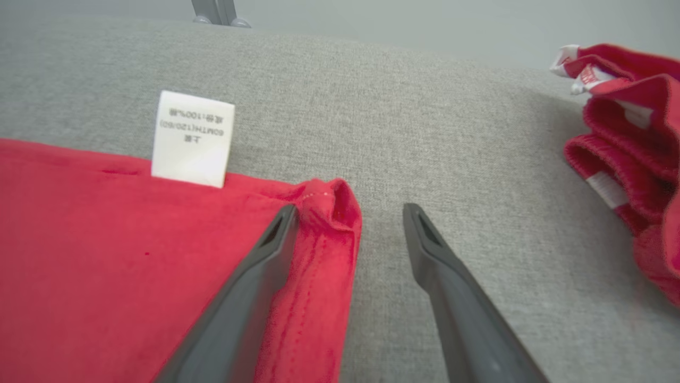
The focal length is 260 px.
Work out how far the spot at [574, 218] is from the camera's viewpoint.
~123 mm
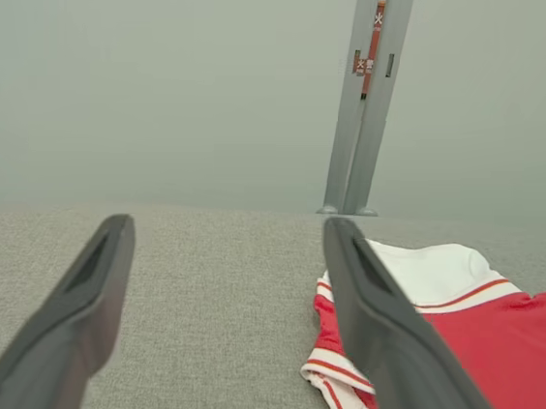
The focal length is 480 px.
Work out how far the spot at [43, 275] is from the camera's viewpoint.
~357 mm
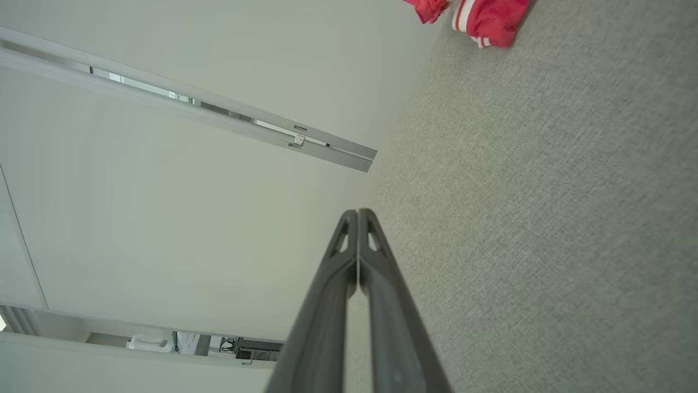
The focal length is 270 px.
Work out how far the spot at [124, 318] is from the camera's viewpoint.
~1078 mm
